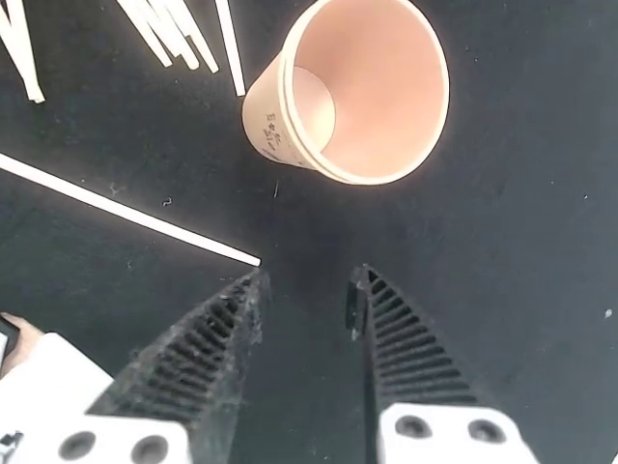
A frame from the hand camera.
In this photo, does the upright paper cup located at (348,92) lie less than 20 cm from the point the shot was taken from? No
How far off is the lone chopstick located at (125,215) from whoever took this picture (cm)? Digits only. 23.0
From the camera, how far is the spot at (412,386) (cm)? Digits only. 8.9
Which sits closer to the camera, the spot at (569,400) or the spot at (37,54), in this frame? spot at (37,54)
